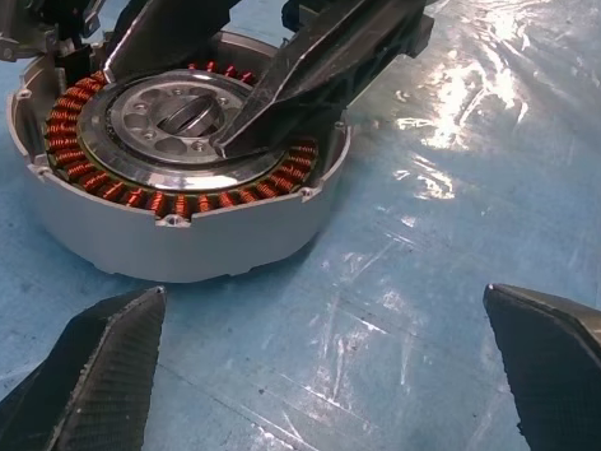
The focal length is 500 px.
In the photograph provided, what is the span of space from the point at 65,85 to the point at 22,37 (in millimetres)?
21

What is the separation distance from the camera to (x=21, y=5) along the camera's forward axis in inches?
4.98

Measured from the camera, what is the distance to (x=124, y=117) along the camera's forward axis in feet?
0.445

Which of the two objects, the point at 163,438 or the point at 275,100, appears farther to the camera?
the point at 275,100

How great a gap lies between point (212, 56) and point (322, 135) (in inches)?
2.13

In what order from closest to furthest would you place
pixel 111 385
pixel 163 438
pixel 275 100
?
pixel 111 385, pixel 163 438, pixel 275 100

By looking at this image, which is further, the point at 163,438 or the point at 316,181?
the point at 316,181

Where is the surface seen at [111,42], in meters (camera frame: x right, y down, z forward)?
(-0.055, -0.054, 0.146)

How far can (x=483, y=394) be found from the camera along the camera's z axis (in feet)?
0.420

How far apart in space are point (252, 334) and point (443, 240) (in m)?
0.076

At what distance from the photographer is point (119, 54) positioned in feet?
0.473

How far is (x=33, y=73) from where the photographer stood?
13.8 centimetres

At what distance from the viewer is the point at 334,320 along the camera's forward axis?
13.6cm

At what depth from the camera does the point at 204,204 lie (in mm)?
122

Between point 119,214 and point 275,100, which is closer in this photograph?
point 119,214

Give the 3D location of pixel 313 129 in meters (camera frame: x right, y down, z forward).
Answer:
(0.004, -0.027, 0.146)

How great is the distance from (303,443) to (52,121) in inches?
4.21

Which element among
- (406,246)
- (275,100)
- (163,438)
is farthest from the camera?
(406,246)

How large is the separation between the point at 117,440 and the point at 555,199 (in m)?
0.183

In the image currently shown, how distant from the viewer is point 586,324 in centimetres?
7.6

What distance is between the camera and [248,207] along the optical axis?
11.4 cm

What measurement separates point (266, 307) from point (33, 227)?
0.072 meters

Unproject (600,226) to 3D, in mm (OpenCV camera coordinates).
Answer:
(112, 0, 192)
